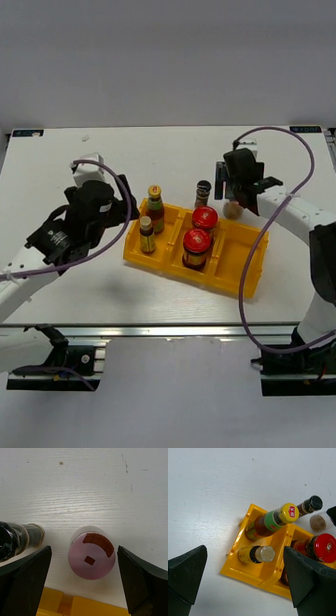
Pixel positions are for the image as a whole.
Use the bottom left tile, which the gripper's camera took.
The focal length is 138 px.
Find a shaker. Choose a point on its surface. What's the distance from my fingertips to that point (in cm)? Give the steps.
Where the fingertips would meet: pixel (84, 549), depth ≈ 14.9 cm
Shaker: pixel (91, 560), depth ≈ 13.3 cm
Ahead = object depth - fingertip depth = 13.3 - 14.9 = -1.6 cm
Right of the fingertips ≈ 0.8 cm
Down from the fingertips ≈ 0.9 cm
Distance = √(ahead² + right² + down²) = √((-1.6)² + 0.8² + 0.9²) = 2.0 cm
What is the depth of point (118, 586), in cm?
24.5
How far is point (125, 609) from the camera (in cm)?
24.5
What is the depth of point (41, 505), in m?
0.23
